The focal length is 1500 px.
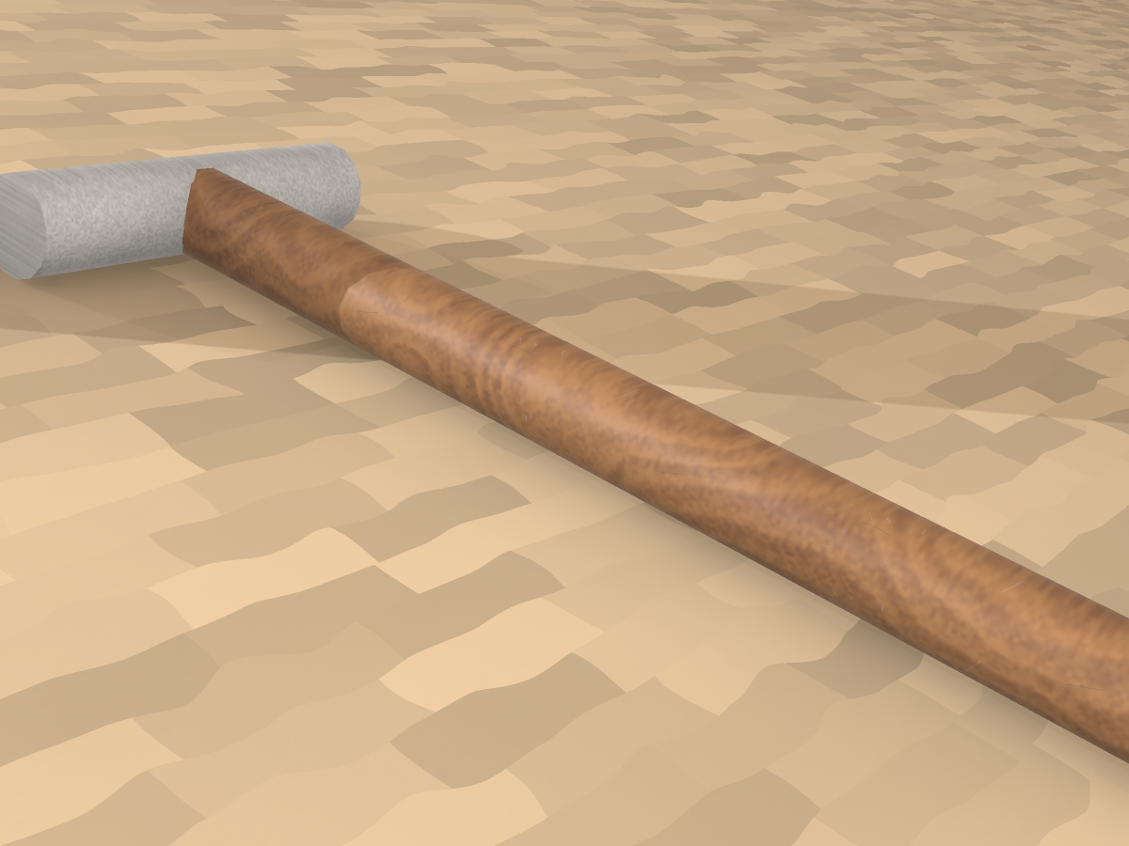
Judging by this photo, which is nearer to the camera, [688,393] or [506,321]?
[506,321]

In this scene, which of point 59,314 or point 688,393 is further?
point 688,393

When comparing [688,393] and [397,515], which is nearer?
[397,515]

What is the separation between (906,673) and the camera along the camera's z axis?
11.75 inches

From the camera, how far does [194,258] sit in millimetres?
416

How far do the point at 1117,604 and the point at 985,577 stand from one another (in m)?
0.07

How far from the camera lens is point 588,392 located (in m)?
0.34

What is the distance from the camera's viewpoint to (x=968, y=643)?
28.9 cm

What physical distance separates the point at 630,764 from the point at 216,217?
20.7cm

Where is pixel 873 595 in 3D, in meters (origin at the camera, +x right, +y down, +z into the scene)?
(0.062, 0.034, 0.299)

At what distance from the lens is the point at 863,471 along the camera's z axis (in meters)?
0.39

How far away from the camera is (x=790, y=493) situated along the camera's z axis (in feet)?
1.02

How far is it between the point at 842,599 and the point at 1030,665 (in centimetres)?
4.0

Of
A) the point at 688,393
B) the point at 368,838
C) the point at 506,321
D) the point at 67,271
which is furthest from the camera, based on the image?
the point at 688,393

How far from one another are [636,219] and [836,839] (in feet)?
1.09

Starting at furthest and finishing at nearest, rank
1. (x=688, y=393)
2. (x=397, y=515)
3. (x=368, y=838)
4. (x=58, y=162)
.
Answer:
(x=58, y=162) → (x=688, y=393) → (x=397, y=515) → (x=368, y=838)

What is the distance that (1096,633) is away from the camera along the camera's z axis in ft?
0.92

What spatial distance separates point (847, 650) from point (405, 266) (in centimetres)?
14.7

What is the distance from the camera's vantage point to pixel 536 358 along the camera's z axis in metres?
0.34

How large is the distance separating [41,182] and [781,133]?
0.45 m

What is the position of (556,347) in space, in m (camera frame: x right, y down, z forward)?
(-0.002, -0.017, 0.346)

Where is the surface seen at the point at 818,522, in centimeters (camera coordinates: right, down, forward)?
(5.2, 2.0, 30.5)

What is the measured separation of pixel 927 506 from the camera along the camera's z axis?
14.71 inches
